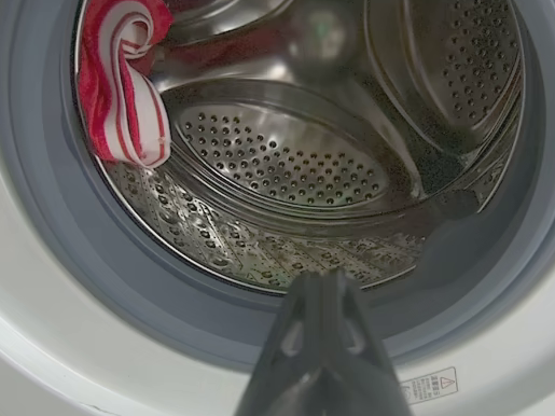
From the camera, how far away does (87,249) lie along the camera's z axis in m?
0.362

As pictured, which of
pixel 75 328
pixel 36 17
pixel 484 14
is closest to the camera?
pixel 36 17

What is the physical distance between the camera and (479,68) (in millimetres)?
639

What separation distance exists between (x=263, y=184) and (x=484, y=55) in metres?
0.325

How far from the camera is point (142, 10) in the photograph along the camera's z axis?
0.428 m

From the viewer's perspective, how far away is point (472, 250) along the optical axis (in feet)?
1.187

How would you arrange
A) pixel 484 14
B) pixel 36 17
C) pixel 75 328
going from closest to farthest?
pixel 36 17, pixel 75 328, pixel 484 14

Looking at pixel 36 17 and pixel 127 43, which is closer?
pixel 36 17

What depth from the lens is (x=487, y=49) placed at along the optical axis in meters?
0.626

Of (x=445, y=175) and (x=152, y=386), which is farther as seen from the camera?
(x=445, y=175)

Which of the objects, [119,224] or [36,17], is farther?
[119,224]

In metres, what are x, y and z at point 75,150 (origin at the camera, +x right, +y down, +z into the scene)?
(-0.137, -0.038, 0.385)

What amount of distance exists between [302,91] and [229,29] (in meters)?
0.112

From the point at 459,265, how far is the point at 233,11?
43.3cm

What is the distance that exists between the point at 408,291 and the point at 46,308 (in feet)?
0.868

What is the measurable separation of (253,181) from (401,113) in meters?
0.217

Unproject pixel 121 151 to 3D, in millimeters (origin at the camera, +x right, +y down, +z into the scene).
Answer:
(-110, -39, 397)

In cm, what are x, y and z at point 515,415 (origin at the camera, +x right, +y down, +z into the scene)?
(17.2, 15.1, 36.0)

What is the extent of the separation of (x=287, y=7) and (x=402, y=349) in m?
0.439

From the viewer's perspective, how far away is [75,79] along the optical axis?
401 millimetres

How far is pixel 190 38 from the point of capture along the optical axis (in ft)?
2.209

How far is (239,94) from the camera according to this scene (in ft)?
2.294

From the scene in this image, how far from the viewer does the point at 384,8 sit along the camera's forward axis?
0.622 m
